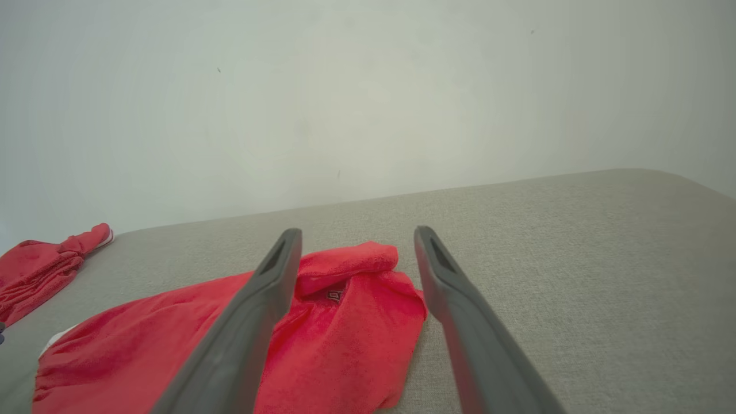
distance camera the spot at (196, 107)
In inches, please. around 22.2 inches
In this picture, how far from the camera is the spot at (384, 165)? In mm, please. around 568 millimetres
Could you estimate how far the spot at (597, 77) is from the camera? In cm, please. around 44.8 centimetres
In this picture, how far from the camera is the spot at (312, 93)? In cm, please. around 52.3 centimetres
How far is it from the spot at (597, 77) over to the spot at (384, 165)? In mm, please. around 387 millimetres
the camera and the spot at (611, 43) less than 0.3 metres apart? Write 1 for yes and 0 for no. 0
